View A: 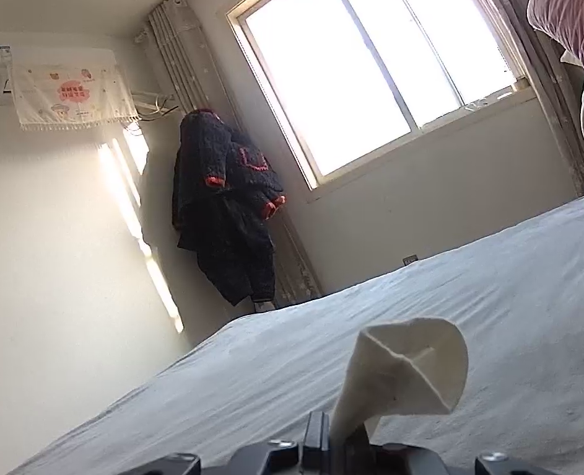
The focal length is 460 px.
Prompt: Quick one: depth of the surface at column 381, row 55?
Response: ~2.54 m

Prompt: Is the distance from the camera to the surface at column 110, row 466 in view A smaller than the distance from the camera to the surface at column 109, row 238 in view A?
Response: yep

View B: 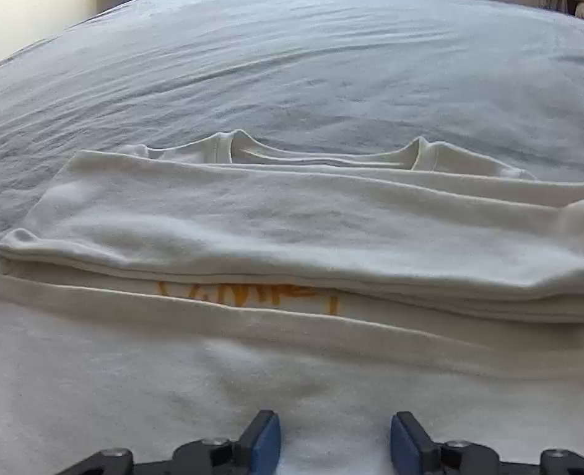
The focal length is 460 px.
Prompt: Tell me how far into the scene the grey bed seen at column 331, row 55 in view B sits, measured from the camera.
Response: ~0.59 m

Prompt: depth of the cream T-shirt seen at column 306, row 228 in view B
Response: ~0.25 m

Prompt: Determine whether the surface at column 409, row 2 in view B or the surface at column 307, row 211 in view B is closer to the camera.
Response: the surface at column 307, row 211 in view B

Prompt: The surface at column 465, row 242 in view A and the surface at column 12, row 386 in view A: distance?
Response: ~2.34 m

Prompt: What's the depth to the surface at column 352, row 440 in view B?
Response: ~0.15 m

